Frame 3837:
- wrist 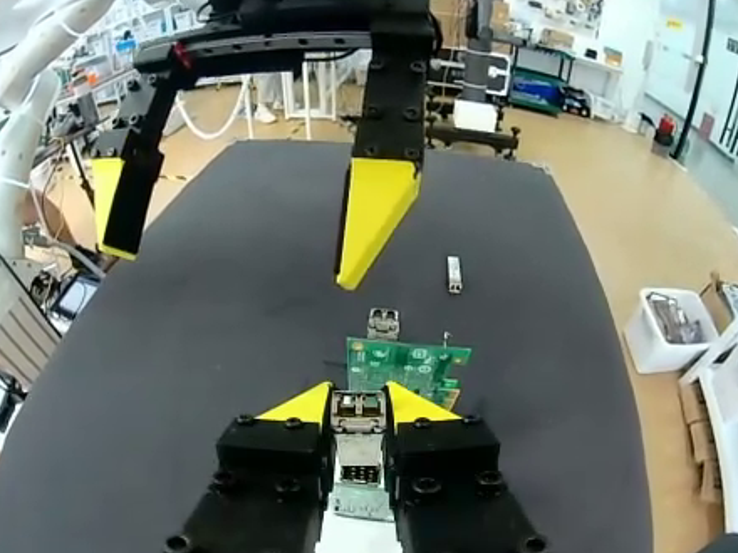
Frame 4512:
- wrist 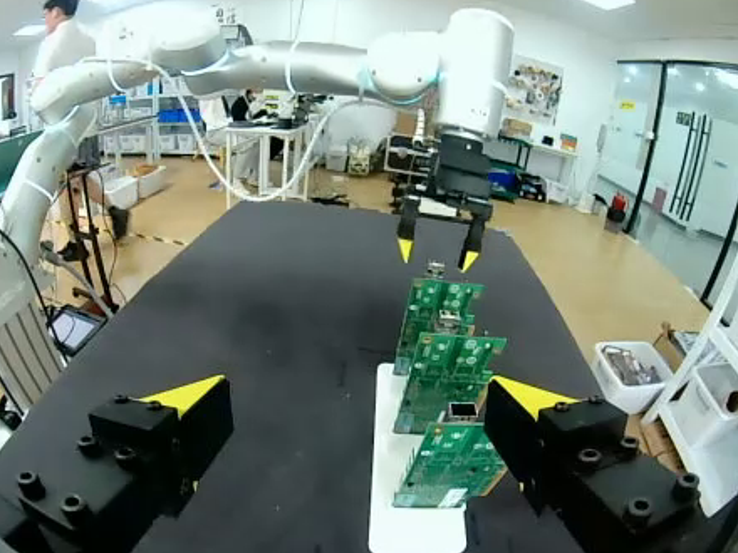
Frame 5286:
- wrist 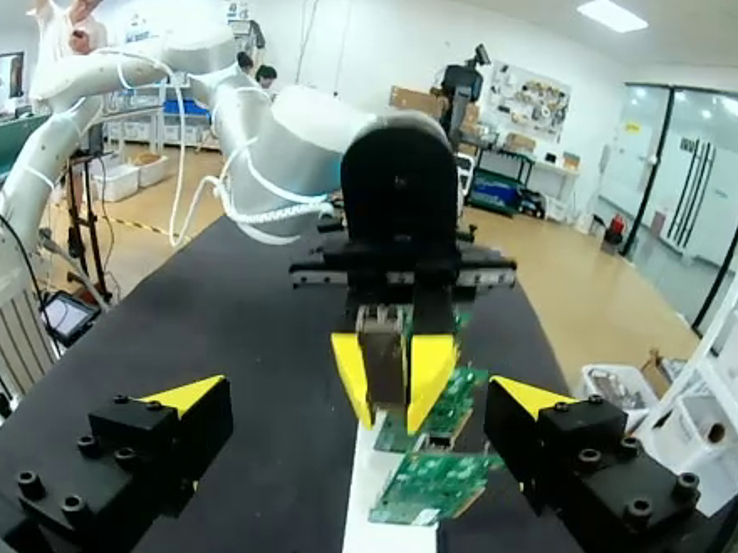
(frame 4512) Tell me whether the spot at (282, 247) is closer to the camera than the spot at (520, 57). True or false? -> True
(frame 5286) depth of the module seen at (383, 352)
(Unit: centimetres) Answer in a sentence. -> The module seen at (383, 352) sits about 11 centimetres away.
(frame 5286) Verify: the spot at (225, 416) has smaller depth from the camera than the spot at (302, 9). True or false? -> True
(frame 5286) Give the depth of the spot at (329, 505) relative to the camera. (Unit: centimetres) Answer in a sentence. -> I'd estimate 27 centimetres.
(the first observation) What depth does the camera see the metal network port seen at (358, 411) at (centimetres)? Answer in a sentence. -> I'd estimate 10 centimetres.
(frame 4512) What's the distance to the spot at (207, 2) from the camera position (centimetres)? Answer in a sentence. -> Its depth is about 345 centimetres.
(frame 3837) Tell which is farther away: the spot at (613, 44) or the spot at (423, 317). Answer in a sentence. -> The spot at (613, 44) is more distant.
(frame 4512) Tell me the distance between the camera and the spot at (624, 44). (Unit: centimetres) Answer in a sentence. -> The spot at (624, 44) sits about 311 centimetres away.
